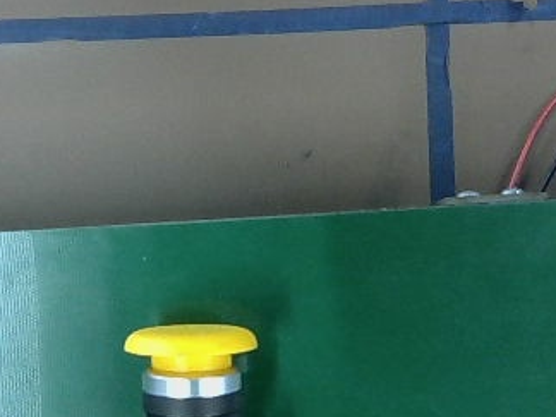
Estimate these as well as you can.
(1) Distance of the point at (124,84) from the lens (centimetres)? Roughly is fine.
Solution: 33 centimetres
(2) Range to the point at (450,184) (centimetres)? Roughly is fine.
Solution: 33 centimetres
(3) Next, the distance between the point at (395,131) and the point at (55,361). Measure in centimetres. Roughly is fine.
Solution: 16 centimetres
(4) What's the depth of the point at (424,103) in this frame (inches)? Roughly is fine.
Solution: 13 inches
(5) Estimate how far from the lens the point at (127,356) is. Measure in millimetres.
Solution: 256 millimetres
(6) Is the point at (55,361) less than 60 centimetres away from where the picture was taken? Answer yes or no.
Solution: yes
